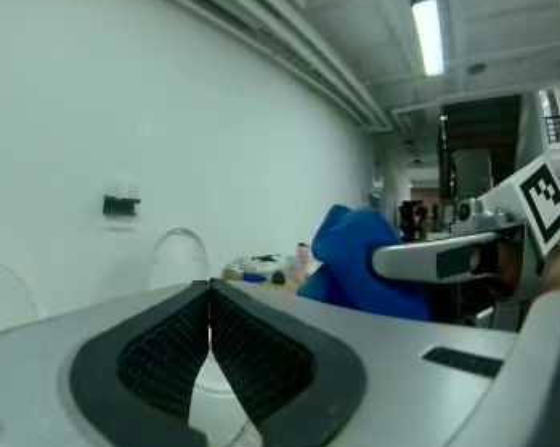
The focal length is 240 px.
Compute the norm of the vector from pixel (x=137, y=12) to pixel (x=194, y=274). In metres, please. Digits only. 1.64
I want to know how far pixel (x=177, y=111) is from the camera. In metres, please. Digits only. 1.28
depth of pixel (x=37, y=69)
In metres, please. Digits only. 0.58
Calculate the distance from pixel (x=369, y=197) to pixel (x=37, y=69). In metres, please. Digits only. 4.66
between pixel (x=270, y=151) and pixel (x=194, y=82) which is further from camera pixel (x=270, y=151)
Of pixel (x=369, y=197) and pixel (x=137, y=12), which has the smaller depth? pixel (x=137, y=12)
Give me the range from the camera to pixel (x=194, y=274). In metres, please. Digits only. 1.31
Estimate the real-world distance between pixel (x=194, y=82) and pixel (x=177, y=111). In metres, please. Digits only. 0.28
